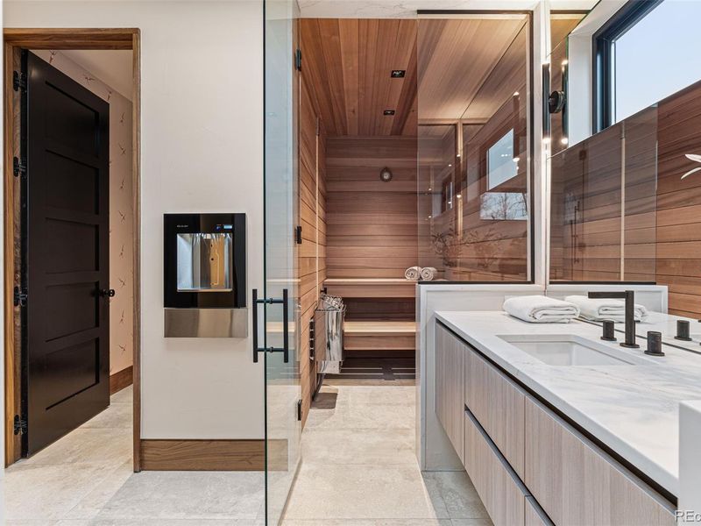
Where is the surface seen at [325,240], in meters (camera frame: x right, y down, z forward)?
(-0.28, -0.25, 4.61)

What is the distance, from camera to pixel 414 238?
4.69 m

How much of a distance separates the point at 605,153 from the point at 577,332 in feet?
2.46

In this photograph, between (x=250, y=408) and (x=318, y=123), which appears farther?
(x=318, y=123)

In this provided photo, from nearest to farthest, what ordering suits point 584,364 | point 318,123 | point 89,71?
point 584,364
point 89,71
point 318,123

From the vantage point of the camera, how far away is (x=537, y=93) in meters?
2.29

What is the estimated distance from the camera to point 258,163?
2323mm

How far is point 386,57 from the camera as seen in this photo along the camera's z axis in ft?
9.34

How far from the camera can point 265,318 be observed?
155 cm

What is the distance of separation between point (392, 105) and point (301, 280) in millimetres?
2051

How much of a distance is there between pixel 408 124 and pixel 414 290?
173 centimetres

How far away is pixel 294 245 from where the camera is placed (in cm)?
216

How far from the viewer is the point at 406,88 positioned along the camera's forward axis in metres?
3.33

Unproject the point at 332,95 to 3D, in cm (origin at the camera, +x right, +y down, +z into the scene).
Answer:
(-15, -143, 349)

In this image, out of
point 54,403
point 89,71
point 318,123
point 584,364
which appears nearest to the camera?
point 584,364

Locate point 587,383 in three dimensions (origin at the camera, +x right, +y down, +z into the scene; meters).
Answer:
(0.59, 0.30, 1.00)

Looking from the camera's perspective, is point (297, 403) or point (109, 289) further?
point (109, 289)

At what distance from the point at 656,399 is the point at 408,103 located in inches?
128

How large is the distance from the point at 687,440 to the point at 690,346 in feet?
3.03

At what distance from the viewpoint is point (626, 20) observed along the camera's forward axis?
5.13ft

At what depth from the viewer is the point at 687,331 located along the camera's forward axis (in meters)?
1.25

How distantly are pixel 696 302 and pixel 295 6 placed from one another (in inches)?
86.7
